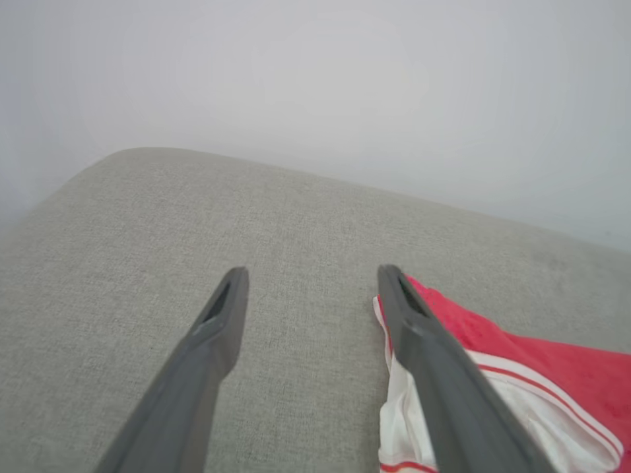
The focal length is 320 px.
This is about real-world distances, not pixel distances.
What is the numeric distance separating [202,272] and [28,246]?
0.496 feet

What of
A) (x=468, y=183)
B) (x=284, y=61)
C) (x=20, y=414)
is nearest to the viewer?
(x=20, y=414)

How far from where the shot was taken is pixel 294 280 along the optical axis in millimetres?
276

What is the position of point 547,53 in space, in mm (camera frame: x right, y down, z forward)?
(360, -284, 478)

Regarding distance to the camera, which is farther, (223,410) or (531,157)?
(531,157)

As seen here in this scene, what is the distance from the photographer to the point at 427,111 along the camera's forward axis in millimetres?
547

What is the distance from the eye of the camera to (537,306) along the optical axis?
281 millimetres

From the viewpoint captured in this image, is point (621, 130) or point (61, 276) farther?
point (621, 130)

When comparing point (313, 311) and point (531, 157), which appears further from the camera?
point (531, 157)

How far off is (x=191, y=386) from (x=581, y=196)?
808 millimetres

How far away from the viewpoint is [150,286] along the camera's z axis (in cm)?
25.3

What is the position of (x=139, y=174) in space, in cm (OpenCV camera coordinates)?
(-20.9, -7.5, 38.3)

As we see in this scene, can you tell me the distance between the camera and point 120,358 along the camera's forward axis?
20.9cm

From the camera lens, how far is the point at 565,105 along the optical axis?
52.7 cm

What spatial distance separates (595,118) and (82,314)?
764mm

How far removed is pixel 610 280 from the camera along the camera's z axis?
1.046 feet

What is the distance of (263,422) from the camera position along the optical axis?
19.7 cm

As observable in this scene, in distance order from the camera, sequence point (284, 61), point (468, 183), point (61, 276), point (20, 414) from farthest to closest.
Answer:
1. point (468, 183)
2. point (284, 61)
3. point (61, 276)
4. point (20, 414)

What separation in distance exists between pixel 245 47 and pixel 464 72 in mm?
352

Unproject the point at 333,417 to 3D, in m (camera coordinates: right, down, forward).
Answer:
(0.011, 0.112, 0.204)

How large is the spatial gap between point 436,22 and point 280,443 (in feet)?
1.809

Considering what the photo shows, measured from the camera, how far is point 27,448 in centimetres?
16.6

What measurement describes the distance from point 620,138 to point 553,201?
15.3 cm
